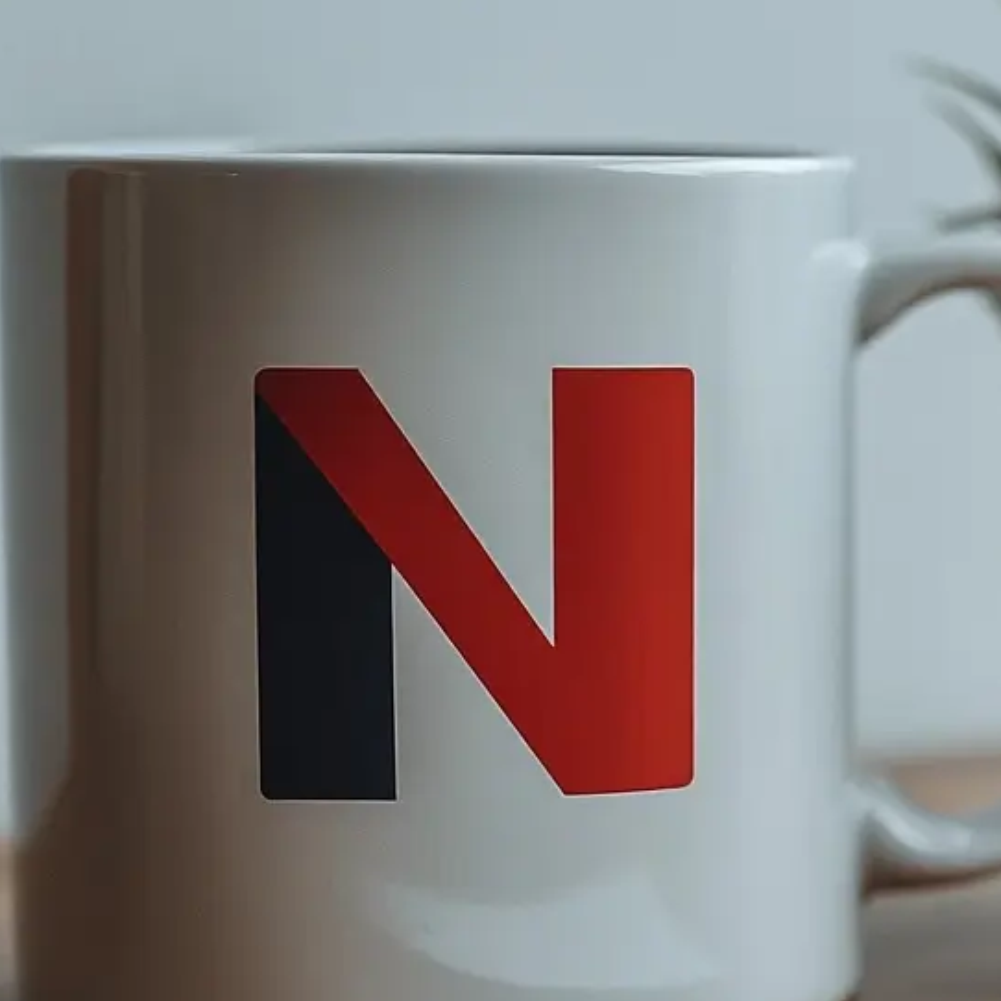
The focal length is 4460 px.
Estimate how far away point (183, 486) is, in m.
0.468
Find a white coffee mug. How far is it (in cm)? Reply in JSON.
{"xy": [479, 599], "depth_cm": 46.5}
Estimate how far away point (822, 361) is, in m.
0.496
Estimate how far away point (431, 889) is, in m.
0.467
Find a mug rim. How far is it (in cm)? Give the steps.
Location: (433, 152)
Endpoints: (8, 152), (844, 159)
Apparent size = √((844 - 8)² + (159 - 152)²) = 836 px
True size ≈ 9.0 cm
Distance from the camera = focal length × true size / apparent size = 4460 × 9.0 / 836 = 48.0 cm
